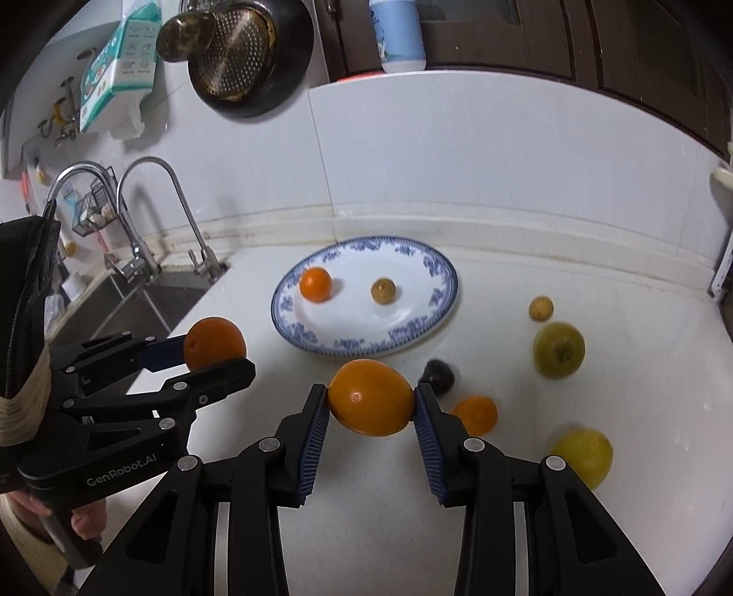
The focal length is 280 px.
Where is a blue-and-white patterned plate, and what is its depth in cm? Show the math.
Location: (347, 325)
Edges: (272, 319), (456, 274)
Apparent span = sqrt((456 - 272)**2 + (319 - 274)**2) = 189 px
True span ~ 21.2 cm
Depth = focal length * true span / apparent span = 280 * 21.2 / 189 = 31.4 cm
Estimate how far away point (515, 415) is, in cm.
19.2
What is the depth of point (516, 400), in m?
0.202
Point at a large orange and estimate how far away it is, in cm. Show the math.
Location: (370, 398)
Edges: (336, 374), (406, 424)
Apparent span = sqrt((406 - 336)**2 + (424 - 374)**2) = 86 px
True span ~ 3.5 cm
Depth = focal length * true span / apparent span = 280 * 3.5 / 86 = 11.4 cm
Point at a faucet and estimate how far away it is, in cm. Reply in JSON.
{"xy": [210, 266], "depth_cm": 43.0}
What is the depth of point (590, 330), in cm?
23.4
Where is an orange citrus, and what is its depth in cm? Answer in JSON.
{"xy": [477, 412], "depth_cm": 17.5}
